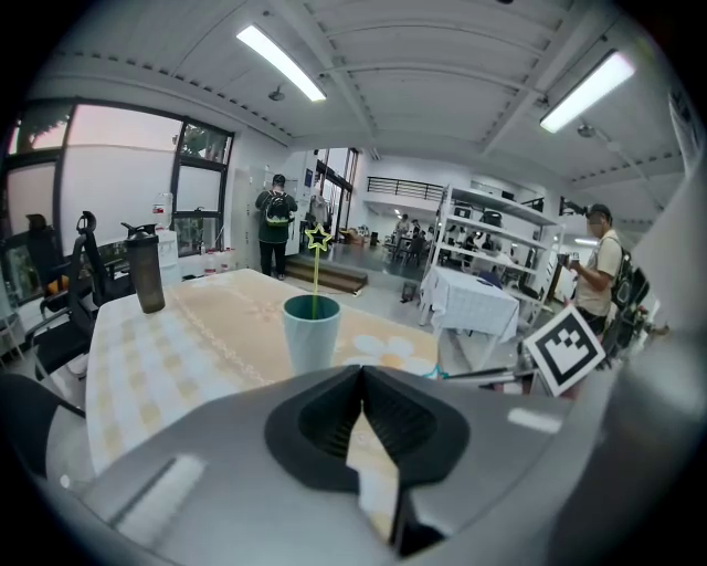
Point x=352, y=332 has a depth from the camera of 0.382 m.
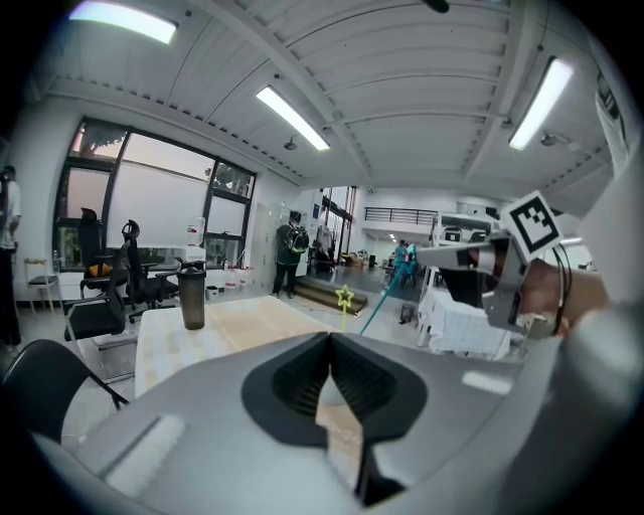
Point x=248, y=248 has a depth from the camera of 3.019 m.
